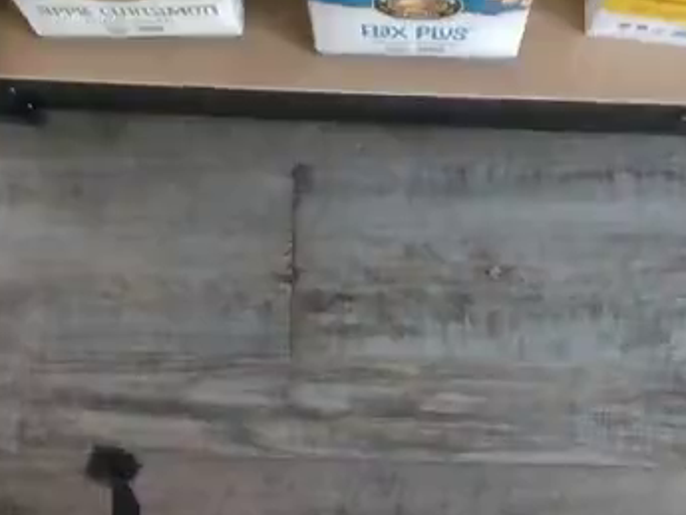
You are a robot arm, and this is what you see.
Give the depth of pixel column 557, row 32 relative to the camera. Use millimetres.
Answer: Roughly 751 millimetres
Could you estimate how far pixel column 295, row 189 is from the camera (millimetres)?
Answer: Roughly 822 millimetres
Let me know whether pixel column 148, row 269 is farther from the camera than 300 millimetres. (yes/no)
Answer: Yes
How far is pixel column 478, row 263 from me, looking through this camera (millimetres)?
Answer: Roughly 807 millimetres
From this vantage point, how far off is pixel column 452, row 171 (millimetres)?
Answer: Roughly 818 millimetres
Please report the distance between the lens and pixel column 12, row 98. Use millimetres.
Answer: Roughly 790 millimetres
